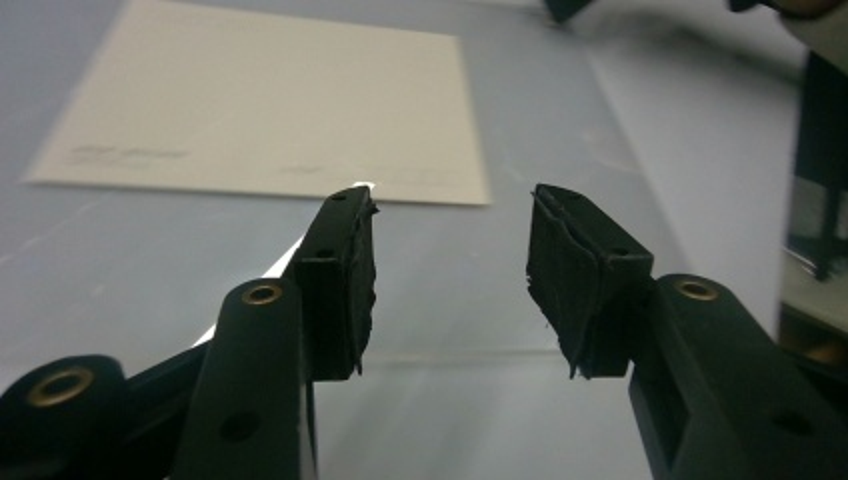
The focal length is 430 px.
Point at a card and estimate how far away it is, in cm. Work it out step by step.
Pixel: (271, 103)
Edge pixels: (77, 90), (470, 111)
Size in pixels = √((470 - 77)² + (111 - 90)²) = 394 px
True size ≈ 18.4 cm
Depth = focal length × true size / size in pixels = 430 × 18.4 / 394 = 20.1 cm
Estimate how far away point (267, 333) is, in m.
0.067
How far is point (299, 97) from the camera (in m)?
0.214
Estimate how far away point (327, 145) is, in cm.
19.9
